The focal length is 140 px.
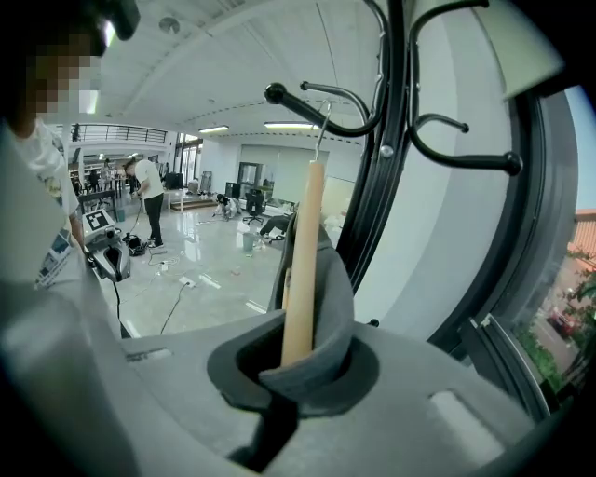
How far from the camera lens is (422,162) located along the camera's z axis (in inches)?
12.91

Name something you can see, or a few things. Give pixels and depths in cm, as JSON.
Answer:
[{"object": "metal hook", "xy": [324, 126], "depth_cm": 10.9}, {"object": "rack peg", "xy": [303, 108], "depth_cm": 10.0}]

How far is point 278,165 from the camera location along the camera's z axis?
4371 millimetres

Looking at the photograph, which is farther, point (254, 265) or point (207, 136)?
point (207, 136)

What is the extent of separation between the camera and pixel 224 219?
148.32 inches

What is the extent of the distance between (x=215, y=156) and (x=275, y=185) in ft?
9.825

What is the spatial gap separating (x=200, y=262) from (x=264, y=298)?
1186 millimetres

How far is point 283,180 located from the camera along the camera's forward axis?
4.467 metres

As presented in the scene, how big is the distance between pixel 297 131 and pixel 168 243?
14.140 ft

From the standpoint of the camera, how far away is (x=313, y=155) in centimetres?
396.5

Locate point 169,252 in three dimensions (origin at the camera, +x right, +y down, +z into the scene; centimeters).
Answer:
(-211.9, 24.1, 182.1)

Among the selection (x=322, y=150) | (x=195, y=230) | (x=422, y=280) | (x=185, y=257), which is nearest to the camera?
(x=422, y=280)

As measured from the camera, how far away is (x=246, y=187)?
193.28 inches

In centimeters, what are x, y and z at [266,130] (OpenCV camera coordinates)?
(-100.1, -332.2, 367.4)

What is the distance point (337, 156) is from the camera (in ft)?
12.015

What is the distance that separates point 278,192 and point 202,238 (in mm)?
2904

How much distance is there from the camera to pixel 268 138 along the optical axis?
4.090 metres

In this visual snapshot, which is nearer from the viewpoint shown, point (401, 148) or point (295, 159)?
point (401, 148)
